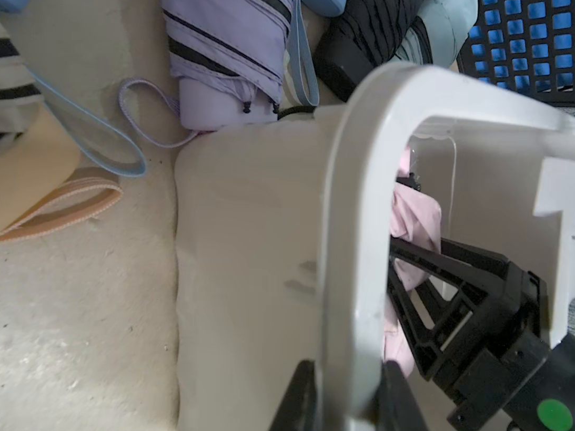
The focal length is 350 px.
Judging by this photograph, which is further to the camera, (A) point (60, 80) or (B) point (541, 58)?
(B) point (541, 58)

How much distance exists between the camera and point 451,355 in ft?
0.57

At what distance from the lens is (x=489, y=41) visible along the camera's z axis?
323 mm

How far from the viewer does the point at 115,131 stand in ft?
0.56

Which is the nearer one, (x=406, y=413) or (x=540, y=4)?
(x=406, y=413)

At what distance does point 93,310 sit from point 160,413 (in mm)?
70

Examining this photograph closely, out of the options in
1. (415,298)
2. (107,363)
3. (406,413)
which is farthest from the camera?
(415,298)

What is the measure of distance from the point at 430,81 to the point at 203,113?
0.12 meters

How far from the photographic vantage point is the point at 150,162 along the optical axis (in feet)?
0.61

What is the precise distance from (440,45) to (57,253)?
0.29 meters

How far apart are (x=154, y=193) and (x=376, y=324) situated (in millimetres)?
148

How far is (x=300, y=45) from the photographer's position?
0.707 feet

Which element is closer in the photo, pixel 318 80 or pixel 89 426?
pixel 89 426

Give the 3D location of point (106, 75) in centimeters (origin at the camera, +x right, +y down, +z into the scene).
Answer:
(-7.8, -5.9, 16.7)

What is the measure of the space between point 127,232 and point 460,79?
161 millimetres

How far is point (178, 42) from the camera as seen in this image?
0.534 feet

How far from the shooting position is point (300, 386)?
0.243ft

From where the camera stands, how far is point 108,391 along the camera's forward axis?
0.20 metres

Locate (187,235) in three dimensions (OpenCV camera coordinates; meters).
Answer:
(-0.046, 0.008, 0.185)

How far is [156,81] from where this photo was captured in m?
0.18

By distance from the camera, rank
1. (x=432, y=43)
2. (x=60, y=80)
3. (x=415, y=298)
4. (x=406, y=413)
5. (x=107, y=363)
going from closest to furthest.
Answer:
(x=406, y=413)
(x=60, y=80)
(x=107, y=363)
(x=415, y=298)
(x=432, y=43)

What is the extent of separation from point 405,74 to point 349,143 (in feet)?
0.07

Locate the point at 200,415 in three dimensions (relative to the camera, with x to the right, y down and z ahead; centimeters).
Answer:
(-3.9, 8.9, 19.0)
